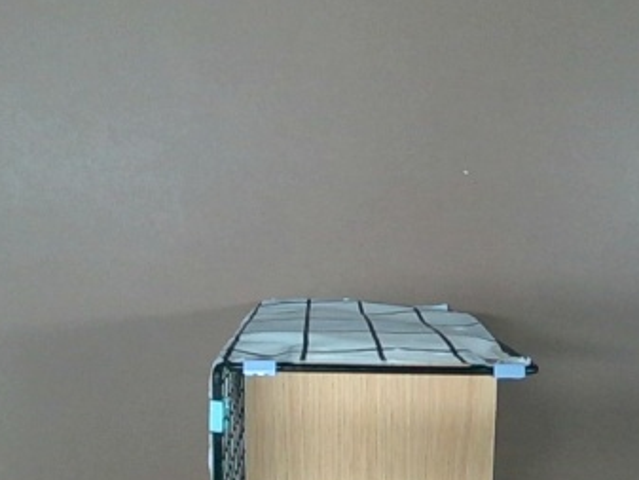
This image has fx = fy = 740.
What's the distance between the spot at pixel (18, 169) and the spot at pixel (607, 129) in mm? 423
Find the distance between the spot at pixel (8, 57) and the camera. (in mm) 543
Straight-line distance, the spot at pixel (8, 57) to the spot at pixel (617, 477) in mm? 541
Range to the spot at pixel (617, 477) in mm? 535
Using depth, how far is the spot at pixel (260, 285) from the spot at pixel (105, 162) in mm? 141
